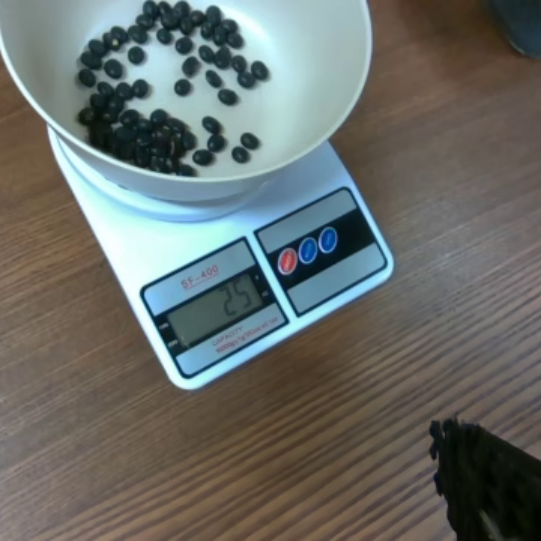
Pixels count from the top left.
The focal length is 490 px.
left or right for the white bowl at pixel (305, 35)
right
